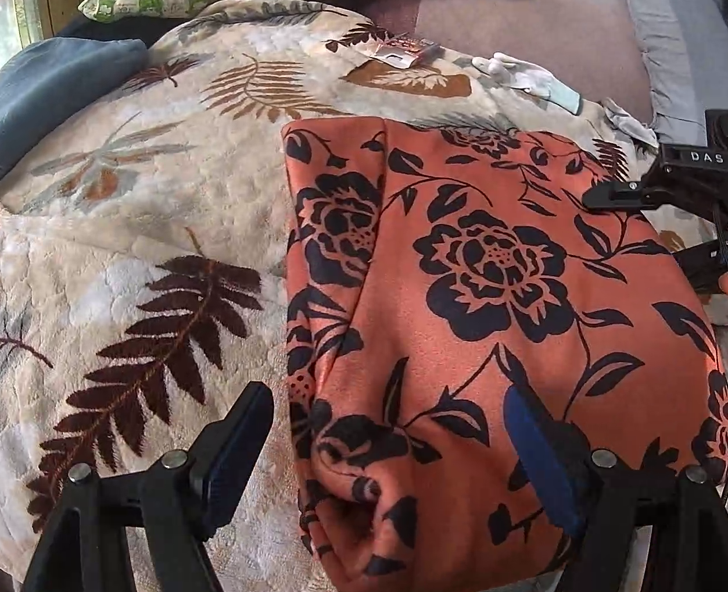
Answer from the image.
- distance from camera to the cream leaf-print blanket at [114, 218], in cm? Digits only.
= 17.6
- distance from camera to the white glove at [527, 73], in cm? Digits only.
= 42.4
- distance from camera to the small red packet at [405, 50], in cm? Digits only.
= 39.8
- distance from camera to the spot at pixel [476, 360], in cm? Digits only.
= 12.6
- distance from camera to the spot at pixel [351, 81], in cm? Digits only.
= 34.3
